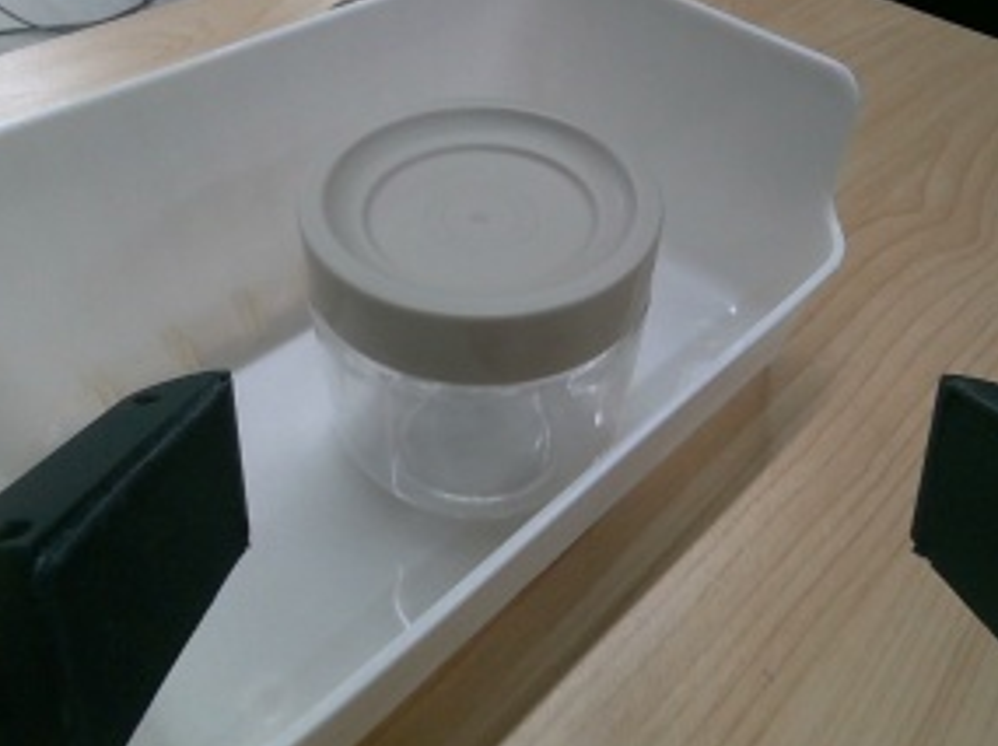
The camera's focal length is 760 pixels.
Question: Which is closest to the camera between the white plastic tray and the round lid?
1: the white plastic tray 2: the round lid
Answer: 2

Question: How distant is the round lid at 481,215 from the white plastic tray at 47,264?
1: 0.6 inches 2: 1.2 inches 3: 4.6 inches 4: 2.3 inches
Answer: 3

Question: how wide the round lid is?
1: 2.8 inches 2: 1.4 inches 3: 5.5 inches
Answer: 1

